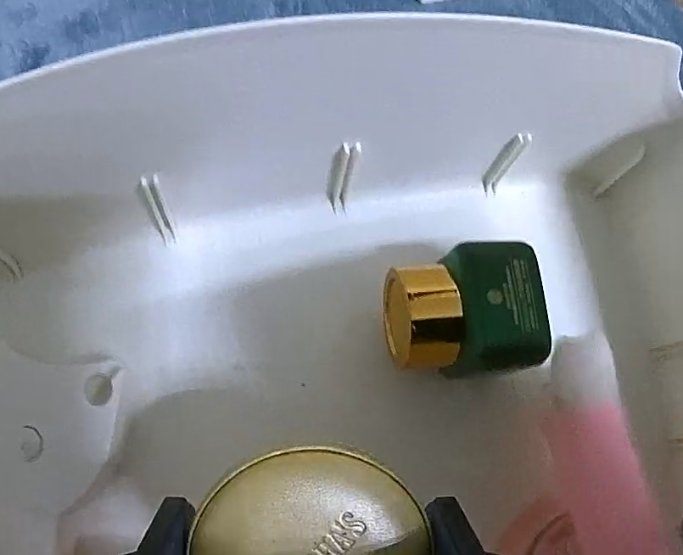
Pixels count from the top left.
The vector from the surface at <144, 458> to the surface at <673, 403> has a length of twenty centimetres.
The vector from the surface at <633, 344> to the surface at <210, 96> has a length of seventeen centimetres.
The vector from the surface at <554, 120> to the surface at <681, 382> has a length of eleven centimetres.
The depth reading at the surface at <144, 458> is fifteen centimetres.
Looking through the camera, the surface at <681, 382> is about seventeen centimetres away.
